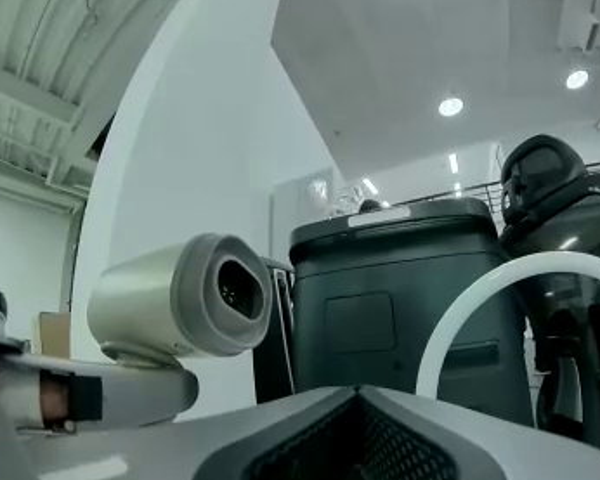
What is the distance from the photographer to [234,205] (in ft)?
1.673

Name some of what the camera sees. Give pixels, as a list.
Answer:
- white arched tube (554, 269)

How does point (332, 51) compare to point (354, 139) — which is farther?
point (354, 139)

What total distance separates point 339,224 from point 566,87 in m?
6.964

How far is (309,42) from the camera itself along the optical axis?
4.389 metres

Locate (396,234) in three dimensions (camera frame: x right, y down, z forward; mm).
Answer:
(211, -14, 553)

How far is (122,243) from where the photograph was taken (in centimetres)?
32.5

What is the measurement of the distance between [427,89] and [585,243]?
18.787 feet

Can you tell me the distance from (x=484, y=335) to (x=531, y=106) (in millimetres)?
6802

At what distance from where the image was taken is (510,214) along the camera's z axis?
551 mm

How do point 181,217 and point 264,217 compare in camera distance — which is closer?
point 181,217

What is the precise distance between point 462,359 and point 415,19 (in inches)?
214.32

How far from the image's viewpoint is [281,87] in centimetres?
269.1

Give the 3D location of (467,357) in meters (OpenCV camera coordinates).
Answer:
(0.323, 0.234, 0.417)

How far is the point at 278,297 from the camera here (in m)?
0.990

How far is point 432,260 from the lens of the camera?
1.667ft

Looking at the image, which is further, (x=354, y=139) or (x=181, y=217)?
(x=354, y=139)

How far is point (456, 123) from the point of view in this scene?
16.869ft
